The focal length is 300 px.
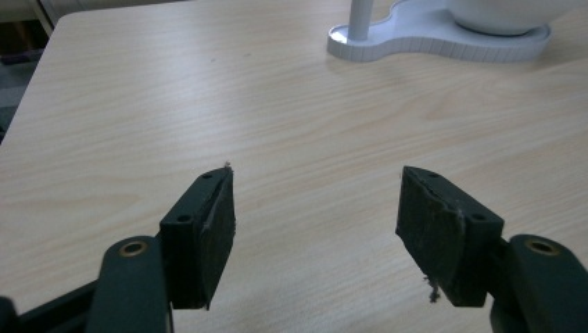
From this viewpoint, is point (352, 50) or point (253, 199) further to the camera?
point (352, 50)

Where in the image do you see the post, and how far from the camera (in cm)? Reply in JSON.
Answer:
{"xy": [359, 18], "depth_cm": 28.2}

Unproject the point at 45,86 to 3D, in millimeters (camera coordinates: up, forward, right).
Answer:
(66, 246, -206)

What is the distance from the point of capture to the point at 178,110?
0.739ft

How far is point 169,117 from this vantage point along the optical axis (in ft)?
0.719

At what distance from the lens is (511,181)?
17.9 centimetres

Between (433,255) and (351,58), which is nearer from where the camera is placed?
(433,255)

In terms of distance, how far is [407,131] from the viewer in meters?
0.213

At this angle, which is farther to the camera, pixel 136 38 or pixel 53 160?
pixel 136 38

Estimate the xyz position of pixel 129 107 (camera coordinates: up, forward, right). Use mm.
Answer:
(45, 227, -125)

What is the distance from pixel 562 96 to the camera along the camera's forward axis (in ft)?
0.833

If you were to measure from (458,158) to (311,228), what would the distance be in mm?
111

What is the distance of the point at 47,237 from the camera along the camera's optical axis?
14.4 cm

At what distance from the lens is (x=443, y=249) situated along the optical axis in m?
0.076

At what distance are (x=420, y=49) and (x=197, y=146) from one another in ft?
0.814

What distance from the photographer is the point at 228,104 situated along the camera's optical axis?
232 millimetres

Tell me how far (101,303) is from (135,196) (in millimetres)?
126
